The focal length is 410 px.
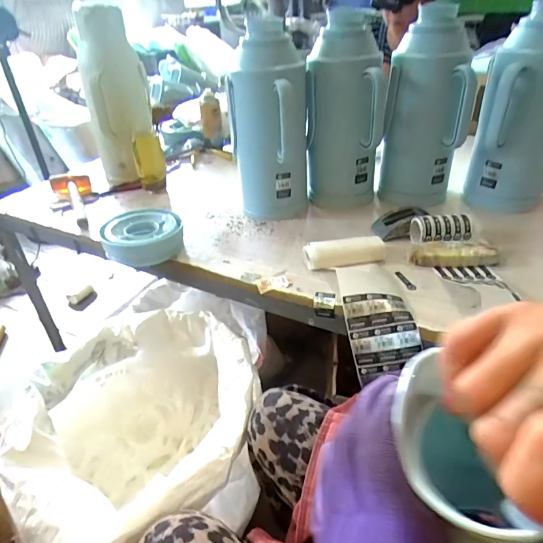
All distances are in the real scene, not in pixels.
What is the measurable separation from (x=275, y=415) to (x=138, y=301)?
0.67 metres

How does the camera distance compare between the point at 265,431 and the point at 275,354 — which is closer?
the point at 265,431

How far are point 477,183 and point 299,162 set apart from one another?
1.234ft

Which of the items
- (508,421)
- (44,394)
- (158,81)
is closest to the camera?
(508,421)

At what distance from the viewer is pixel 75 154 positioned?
234.0 centimetres

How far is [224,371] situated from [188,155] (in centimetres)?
74.8

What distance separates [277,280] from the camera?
2.275ft

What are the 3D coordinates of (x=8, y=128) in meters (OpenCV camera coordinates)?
(-1.421, -0.769, 2.196)

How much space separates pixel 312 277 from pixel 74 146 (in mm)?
2119

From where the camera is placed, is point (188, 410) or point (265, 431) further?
point (188, 410)

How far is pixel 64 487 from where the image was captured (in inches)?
19.49

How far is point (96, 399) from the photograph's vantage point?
0.77 metres

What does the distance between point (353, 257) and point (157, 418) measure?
0.43 meters

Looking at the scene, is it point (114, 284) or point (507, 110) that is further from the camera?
point (114, 284)

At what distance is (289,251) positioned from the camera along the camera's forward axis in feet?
2.50

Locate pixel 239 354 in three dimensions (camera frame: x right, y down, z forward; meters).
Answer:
(-0.052, 0.137, 0.670)

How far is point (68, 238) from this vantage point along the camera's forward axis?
2.847ft

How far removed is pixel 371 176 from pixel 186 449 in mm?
646

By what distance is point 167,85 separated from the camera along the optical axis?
2.10 meters

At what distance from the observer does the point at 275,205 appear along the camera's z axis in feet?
2.98

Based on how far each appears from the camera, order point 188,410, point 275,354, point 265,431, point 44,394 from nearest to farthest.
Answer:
point 265,431, point 44,394, point 188,410, point 275,354

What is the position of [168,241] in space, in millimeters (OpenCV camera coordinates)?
(-193, -57, 760)

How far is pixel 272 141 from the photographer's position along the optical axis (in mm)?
786
